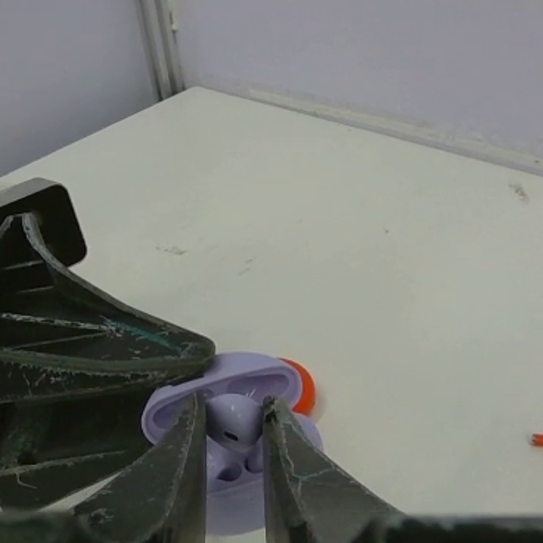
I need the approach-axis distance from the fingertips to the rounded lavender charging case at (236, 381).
1.3 centimeters along the approach axis.
